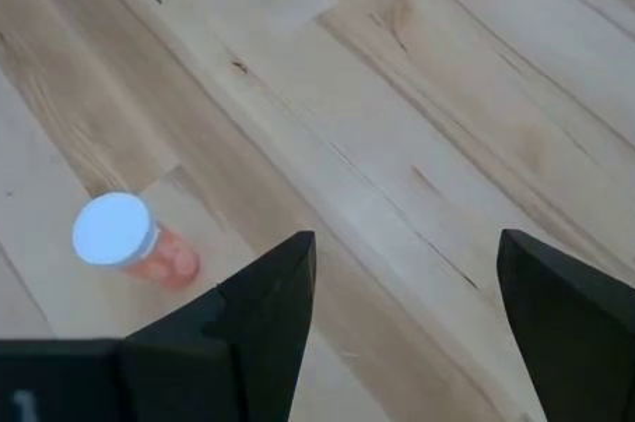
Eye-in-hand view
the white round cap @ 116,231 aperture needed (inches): 1.1
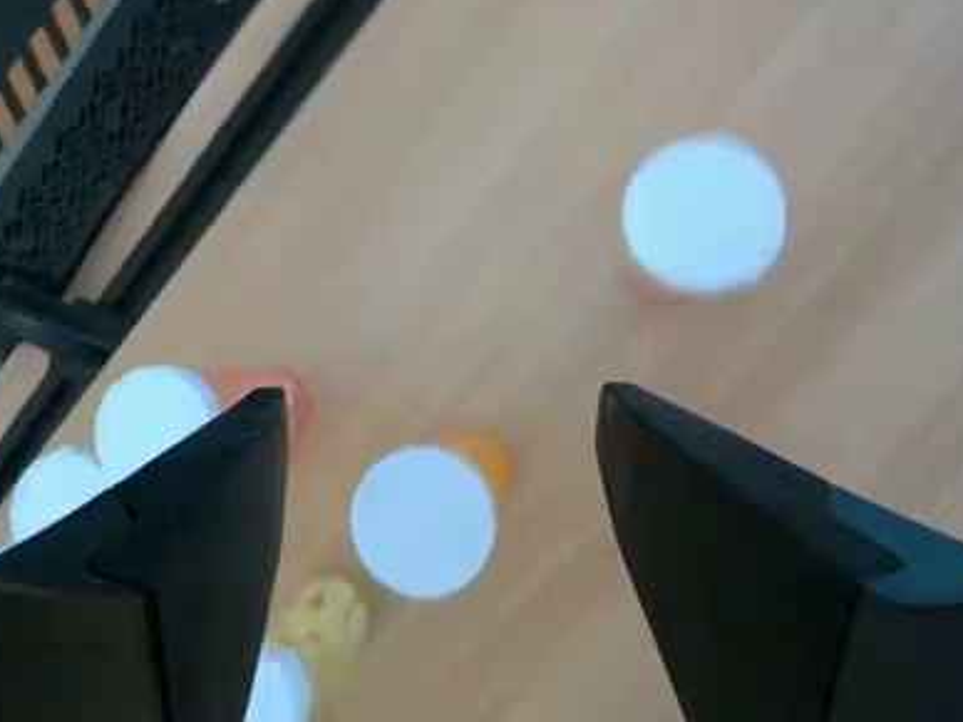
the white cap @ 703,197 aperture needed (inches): 1.0
